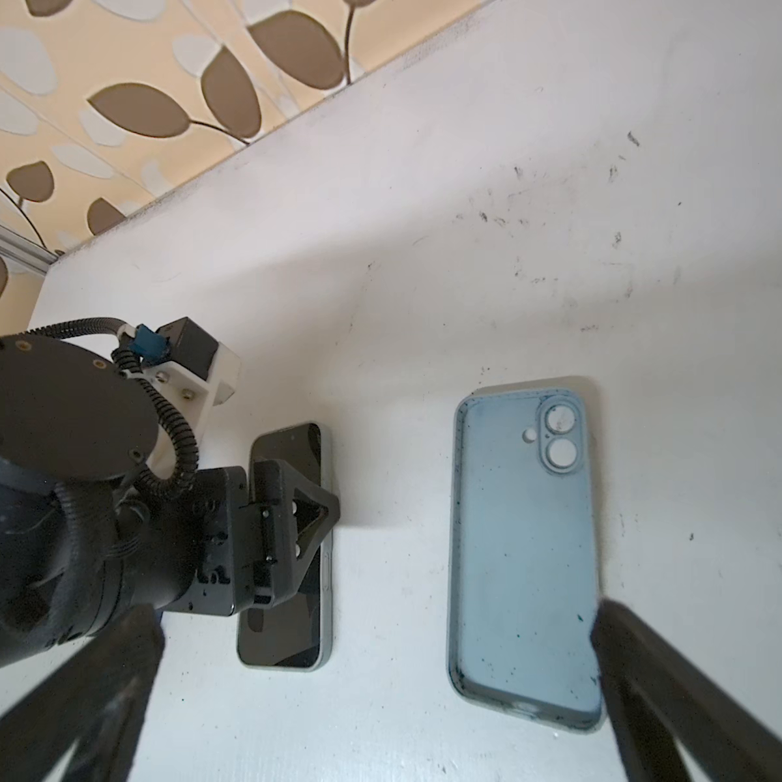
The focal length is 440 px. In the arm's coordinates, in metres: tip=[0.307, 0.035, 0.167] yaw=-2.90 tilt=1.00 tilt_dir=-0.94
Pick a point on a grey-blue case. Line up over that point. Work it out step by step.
Grey-blue case: at (522, 666)
Where the gripper would land: (531, 615)
Offset right in the image ≈ -0.007 m
Offset up in the image ≈ -0.021 m
Image right, in the arm's axes = (cos(yaw), sin(yaw)) = (cos(-2.90), sin(-2.90)) = (-0.971, -0.239)
Image up, in the arm's axes = (-sin(yaw), cos(yaw)) = (0.239, -0.971)
Move = offset right × image right + offset up × image up = -0.007 × (-0.971, -0.239) + (-0.021) × (0.239, -0.971) = (0.002, 0.022) m
Goal = tip + move = (0.307, 0.035) + (0.002, 0.022) = (0.309, 0.057) m
Length of the move = √(0.002² + 0.022²) = 0.022 m
Lined up already (within 0.02 m)? 0.022 ≥ 0.02, so no
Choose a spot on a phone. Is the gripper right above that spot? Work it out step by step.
Phone: at (283, 633)
Where the gripper would land: (531, 615)
Offset right in the image ≈ -0.159 m
Offset up in the image ≈ -0.014 m
Image right, in the arm's axes = (cos(yaw), sin(yaw)) = (cos(-2.90), sin(-2.90)) = (-0.971, -0.239)
Image up, in the arm's axes = (-sin(yaw), cos(yaw)) = (0.239, -0.971)
Move = offset right × image right + offset up × image up = -0.159 × (-0.971, -0.239) + (-0.014) × (0.239, -0.971) = (0.151, 0.052) m
Goal = tip + move = (0.307, 0.035) + (0.151, 0.052) = (0.458, 0.087) m
Length of the move = √(0.151² + 0.052²) = 0.160 m
Lined up (within 0.02 m)? 0.160 ≥ 0.02, so no
